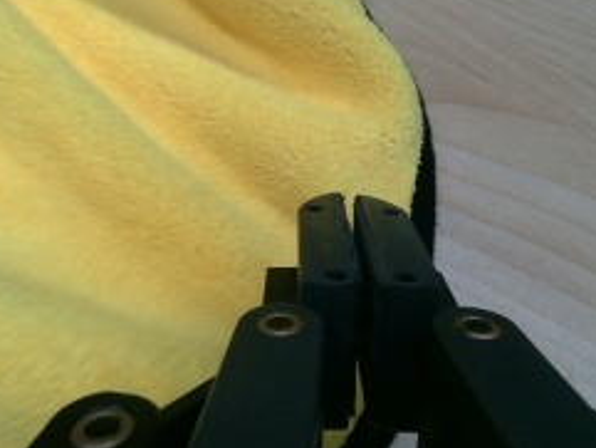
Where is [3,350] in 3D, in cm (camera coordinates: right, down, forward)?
(-5.2, 2.2, 9.5)

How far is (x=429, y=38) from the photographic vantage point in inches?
6.87

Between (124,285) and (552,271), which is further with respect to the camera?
(552,271)

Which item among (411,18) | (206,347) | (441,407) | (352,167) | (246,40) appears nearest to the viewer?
(441,407)

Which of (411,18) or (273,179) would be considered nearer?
(273,179)

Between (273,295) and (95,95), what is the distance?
0.253 feet

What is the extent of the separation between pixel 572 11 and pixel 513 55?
0.036 m

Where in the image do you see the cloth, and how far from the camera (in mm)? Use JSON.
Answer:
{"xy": [30, 174], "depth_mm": 120}

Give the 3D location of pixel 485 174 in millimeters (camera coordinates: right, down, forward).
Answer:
(53, -14, 150)

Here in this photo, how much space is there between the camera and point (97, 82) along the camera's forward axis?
0.457 feet

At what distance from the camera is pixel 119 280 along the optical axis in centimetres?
10.7

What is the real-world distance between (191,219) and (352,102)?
56mm

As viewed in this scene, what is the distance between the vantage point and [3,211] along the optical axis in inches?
4.48

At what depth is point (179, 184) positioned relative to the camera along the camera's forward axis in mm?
118

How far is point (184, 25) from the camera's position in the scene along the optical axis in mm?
162

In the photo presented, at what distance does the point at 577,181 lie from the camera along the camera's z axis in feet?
0.495

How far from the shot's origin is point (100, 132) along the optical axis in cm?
12.3

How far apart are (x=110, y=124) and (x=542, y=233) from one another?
4.44 inches
